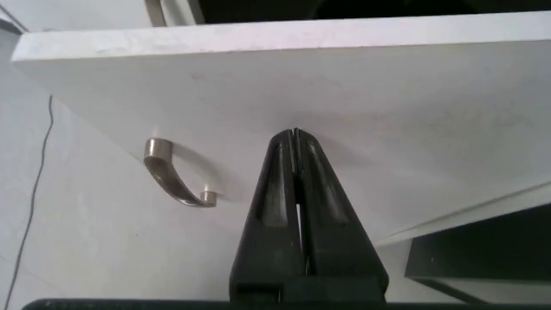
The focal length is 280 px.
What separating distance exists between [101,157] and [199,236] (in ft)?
1.638

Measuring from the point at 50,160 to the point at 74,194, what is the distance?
7.72 inches

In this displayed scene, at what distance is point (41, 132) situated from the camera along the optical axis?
1.109 meters

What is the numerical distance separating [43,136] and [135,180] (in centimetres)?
46.5

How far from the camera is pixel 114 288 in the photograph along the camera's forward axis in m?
0.861

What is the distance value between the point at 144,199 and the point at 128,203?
0.054 meters

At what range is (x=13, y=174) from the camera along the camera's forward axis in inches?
40.68

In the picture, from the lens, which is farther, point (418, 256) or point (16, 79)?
point (16, 79)

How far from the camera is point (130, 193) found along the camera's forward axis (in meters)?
0.972

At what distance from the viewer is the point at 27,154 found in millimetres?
1068

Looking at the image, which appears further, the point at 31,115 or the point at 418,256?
the point at 31,115

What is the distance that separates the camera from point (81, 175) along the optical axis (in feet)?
3.323

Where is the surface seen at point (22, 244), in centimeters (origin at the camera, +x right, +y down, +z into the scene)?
(-84.8, 30.2, 93.4)

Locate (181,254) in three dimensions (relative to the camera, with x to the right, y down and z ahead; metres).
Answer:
(-0.295, 0.311, 0.880)

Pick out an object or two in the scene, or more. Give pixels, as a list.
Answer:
- curved metal handle [178,179]
- white cabinet door [405,77]

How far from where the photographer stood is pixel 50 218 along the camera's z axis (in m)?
0.951

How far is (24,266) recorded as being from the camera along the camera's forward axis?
2.985ft
